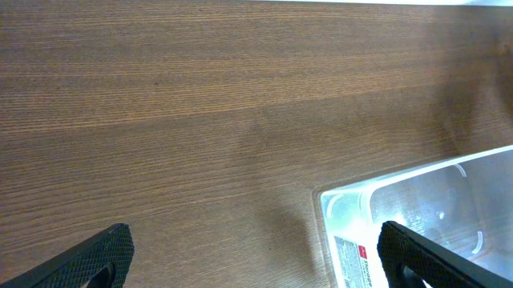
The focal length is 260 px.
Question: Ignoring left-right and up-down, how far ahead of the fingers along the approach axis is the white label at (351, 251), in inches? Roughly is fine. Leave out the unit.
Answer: 5

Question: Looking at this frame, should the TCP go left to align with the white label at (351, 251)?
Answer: No

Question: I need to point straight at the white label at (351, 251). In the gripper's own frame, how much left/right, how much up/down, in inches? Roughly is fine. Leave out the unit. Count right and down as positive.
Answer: (4, 6)

